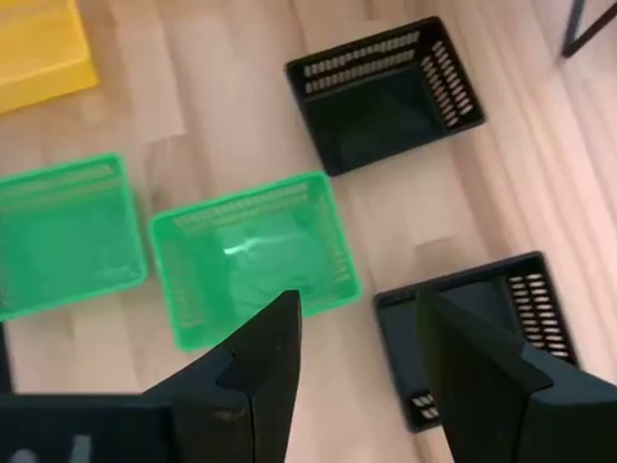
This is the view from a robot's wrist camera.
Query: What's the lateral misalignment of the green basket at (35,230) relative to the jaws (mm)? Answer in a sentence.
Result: My estimate is 276 mm to the left.
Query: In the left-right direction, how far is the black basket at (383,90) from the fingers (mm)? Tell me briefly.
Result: Close to 51 mm to the right.
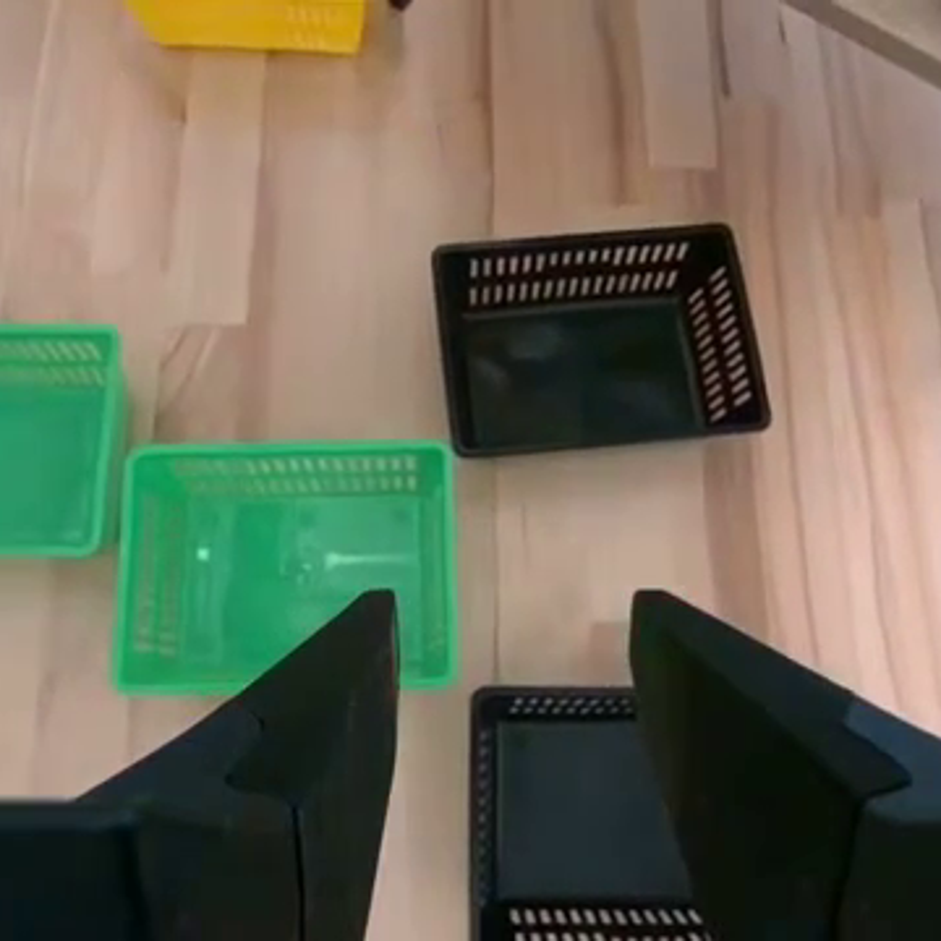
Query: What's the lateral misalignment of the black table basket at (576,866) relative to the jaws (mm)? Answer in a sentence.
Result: My estimate is 52 mm to the right.
